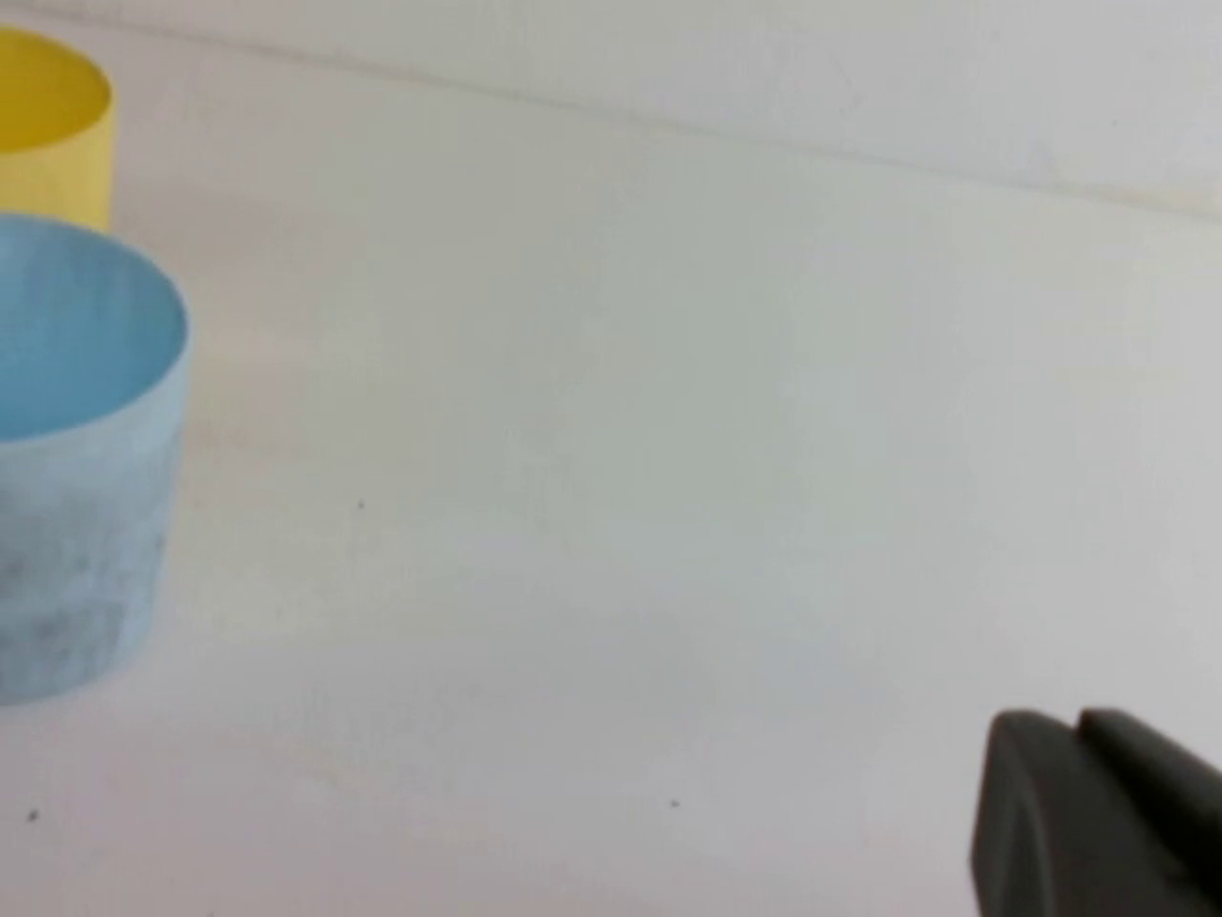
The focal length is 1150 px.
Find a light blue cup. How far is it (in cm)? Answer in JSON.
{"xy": [77, 459], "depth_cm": 20.7}
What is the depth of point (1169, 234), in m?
0.63
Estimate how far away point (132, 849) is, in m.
0.24
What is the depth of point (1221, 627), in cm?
38.9
